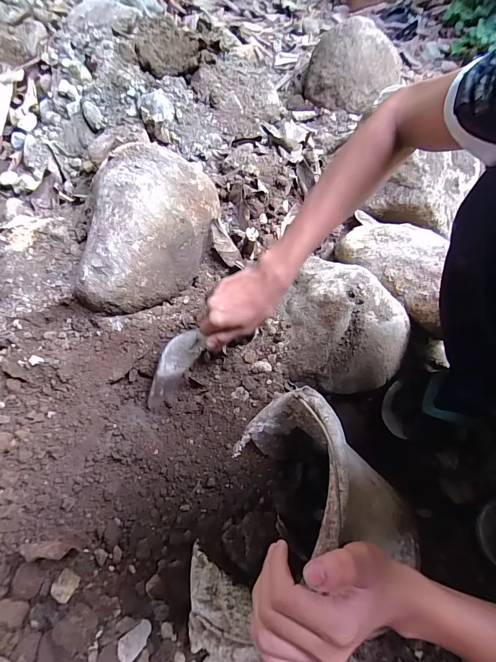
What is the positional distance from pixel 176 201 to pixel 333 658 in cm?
53.4

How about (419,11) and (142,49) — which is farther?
(419,11)

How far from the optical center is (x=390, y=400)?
1.785ft

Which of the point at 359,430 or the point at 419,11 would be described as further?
the point at 419,11

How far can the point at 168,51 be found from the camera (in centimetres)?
74.8

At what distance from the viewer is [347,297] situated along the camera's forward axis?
19.48 inches

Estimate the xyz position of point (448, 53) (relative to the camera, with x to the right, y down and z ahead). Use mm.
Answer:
(734, -1012, 1218)

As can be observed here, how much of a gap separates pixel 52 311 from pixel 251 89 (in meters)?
0.66

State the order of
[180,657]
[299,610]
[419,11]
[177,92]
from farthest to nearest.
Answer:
[419,11] → [177,92] → [180,657] → [299,610]

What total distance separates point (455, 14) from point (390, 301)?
5.051ft

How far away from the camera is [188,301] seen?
0.60 m

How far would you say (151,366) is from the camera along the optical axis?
55.8 centimetres

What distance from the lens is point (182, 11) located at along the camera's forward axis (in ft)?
3.60

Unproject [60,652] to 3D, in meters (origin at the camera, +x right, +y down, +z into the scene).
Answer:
(-0.198, 0.339, 0.359)

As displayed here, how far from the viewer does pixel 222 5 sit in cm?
115.4

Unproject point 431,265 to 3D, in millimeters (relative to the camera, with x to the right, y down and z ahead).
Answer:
(295, -105, 537)

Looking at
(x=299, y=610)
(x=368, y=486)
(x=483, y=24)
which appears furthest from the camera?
(x=483, y=24)

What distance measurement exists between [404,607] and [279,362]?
31.9 cm

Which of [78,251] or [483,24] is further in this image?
[483,24]

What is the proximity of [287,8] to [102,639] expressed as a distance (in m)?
1.87

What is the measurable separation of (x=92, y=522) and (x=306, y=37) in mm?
1541

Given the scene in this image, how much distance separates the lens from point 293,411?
16.78 inches

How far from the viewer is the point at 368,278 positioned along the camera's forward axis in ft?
1.69
